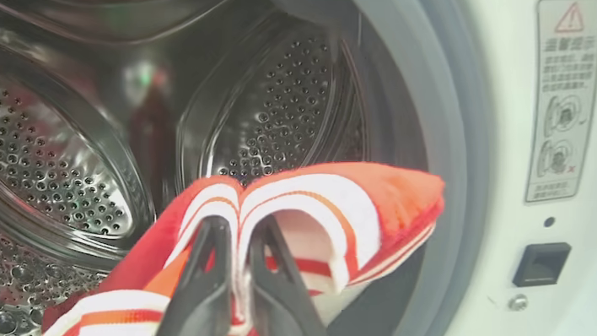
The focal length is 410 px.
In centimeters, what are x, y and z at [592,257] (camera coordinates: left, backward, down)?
(-12.3, -19.1, 3.8)

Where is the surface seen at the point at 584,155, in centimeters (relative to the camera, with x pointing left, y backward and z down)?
(-11.0, -17.7, -0.5)

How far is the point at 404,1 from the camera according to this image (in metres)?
0.128

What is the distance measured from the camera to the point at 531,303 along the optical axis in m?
0.207

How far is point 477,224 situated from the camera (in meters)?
0.180

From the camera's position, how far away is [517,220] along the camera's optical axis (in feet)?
0.618

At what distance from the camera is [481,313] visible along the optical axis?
0.679 feet

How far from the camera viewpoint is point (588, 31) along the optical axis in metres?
0.154

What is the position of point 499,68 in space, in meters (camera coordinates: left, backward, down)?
(-0.068, -0.153, -0.034)

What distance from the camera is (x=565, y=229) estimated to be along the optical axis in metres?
0.192

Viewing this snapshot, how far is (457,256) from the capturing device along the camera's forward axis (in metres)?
0.183

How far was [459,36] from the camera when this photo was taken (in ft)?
0.466

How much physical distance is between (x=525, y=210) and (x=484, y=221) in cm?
2.0
